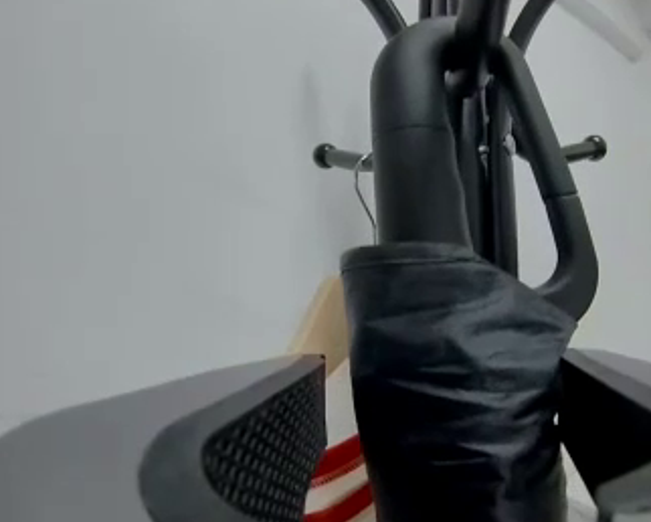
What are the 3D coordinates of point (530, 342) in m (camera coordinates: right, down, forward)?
(0.062, 0.029, 0.082)

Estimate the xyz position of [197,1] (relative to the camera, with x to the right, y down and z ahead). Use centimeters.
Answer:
(-24.1, -38.7, 39.8)

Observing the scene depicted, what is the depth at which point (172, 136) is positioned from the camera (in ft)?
1.32

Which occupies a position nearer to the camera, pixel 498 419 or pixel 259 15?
pixel 498 419

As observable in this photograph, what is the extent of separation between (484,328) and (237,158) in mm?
406

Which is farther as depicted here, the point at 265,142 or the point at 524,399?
the point at 265,142

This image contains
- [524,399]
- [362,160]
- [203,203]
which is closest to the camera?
[524,399]

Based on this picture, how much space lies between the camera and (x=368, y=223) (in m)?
0.46

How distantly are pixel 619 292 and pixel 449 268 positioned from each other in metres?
0.90

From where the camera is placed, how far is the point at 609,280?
57.7 centimetres

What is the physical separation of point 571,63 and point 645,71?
667 millimetres

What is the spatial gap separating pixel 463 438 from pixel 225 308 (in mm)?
371

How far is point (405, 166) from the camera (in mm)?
96

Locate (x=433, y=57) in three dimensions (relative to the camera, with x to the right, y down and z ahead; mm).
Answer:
(34, -73, 89)

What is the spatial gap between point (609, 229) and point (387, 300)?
87.8cm

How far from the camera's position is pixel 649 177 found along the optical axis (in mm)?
642

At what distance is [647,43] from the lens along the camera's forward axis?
0.61 m

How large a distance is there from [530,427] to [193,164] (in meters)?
0.44

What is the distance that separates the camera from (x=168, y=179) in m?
0.40

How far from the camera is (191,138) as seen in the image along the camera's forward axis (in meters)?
0.41

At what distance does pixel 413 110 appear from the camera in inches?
3.66

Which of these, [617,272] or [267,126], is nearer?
[267,126]

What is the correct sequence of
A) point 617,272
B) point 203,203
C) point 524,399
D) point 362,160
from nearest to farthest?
point 524,399 < point 362,160 < point 203,203 < point 617,272
